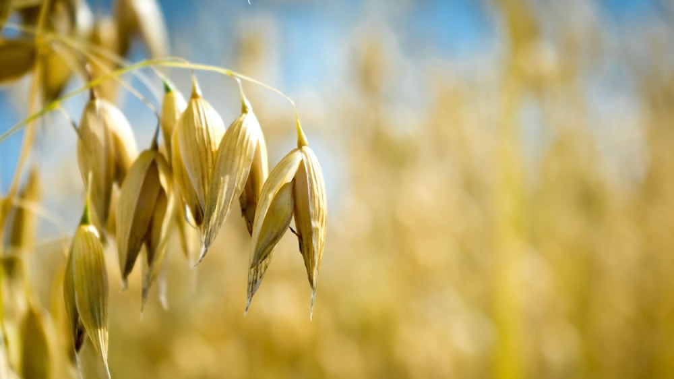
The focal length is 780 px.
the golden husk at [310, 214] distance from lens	0.100 m
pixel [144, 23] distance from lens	0.139 m
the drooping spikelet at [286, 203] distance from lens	0.100 m
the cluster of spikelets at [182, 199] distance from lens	0.107 m
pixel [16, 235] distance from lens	0.140 m
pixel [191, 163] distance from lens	0.102 m
